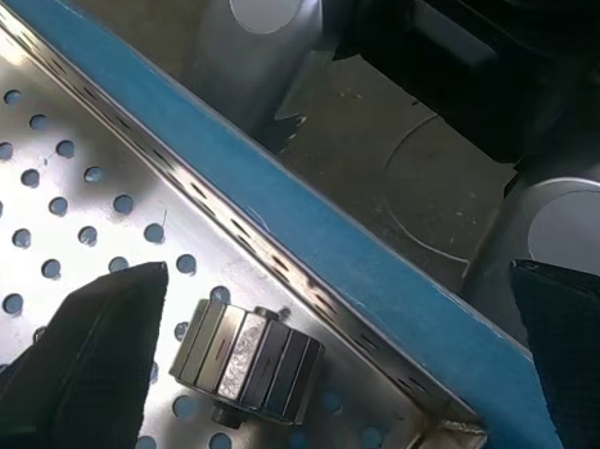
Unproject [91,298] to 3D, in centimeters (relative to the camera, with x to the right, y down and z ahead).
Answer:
(-3.2, 1.1, 7.6)

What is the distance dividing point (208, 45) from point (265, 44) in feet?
0.14

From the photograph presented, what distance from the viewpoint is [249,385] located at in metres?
0.13

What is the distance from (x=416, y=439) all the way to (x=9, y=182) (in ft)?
0.50

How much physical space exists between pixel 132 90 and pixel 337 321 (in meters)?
0.10

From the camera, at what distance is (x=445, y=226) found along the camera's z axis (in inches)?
32.77

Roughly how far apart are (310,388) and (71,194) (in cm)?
10.1

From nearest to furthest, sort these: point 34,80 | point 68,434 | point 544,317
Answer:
point 68,434 < point 544,317 < point 34,80

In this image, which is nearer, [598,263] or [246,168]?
[246,168]

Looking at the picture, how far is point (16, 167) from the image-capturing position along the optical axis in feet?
0.55

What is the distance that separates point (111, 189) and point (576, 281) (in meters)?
0.14

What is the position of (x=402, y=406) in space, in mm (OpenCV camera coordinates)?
(29, 51, 142)

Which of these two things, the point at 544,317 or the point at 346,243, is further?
the point at 346,243

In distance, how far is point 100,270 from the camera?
0.515 feet

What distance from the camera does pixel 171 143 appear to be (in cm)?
16.0

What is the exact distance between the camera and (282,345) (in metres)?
0.13

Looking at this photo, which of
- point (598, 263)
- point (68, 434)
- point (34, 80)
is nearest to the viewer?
point (68, 434)

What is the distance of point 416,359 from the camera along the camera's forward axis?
0.13m

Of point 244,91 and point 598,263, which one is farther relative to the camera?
point 244,91

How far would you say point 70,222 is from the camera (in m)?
0.16

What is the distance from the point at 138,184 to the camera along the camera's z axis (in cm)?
16.6

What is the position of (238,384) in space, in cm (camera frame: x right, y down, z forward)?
(-1.6, 4.1, 12.7)

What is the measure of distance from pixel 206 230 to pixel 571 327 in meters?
0.11
